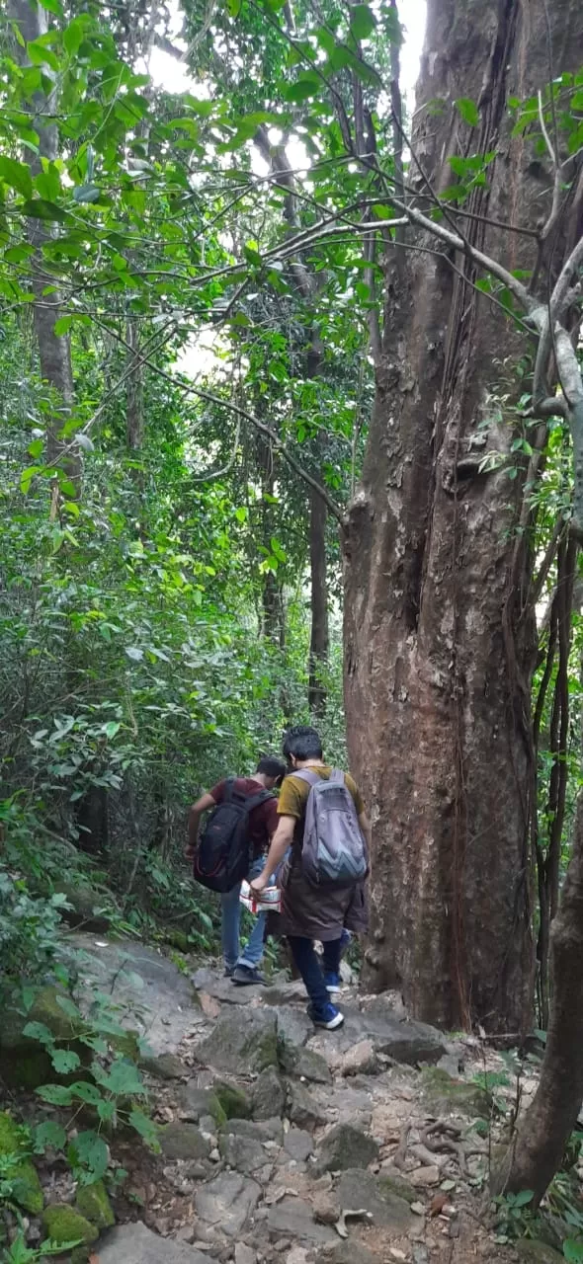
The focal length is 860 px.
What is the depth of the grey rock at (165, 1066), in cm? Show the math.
Endpoints: (142, 1066), (184, 1066)
True span ≈ 17.8 cm
Span in pixels = 184 - 142 = 42 px
Distance = focal length × true span / span in pixels = 860 × 17.8 / 42 = 364.5 cm
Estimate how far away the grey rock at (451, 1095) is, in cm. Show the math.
Endpoints: (421, 1089), (491, 1095)
True span ≈ 30.0 cm
Span in pixels = √((491 - 421)² + (1095 - 1089)²) = 70 px
Distance = focal length × true span / span in pixels = 860 × 30.0 / 70 = 368.6 cm
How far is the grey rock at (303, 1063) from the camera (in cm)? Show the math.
Endpoints: (279, 1062), (331, 1073)
True span ≈ 24.2 cm
Span in pixels = √((331 - 279)² + (1073 - 1062)²) = 53 px
Distance = focal length × true span / span in pixels = 860 × 24.2 / 53 = 392.7 cm
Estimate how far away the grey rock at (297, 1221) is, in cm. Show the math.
Endpoints: (266, 1226), (336, 1236)
True span ≈ 23.0 cm
Span in pixels = √((336 - 266)² + (1236 - 1226)²) = 71 px
Distance = focal length × true span / span in pixels = 860 × 23.0 / 71 = 278.6 cm
